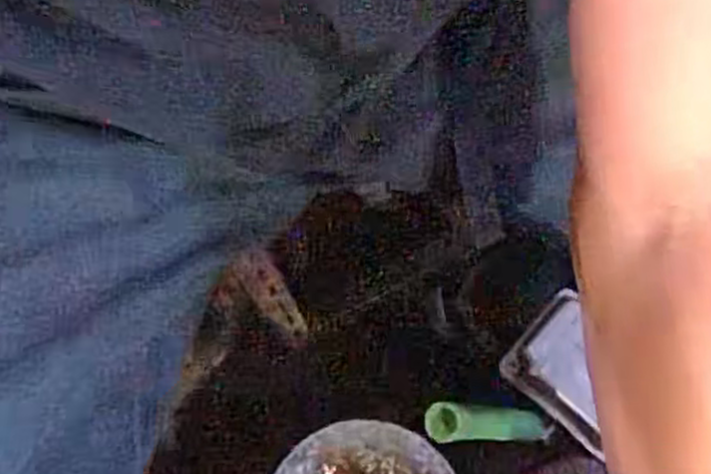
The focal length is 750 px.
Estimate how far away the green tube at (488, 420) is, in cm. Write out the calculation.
Edge pixels: (423, 425), (553, 425)
True span ≈ 7.2 cm
Apparent span = 553 − 423 = 130 px
Distance from the camera = focal length × true span ÷ apparent span = 750 × 7.2 ÷ 130 = 41.5 cm
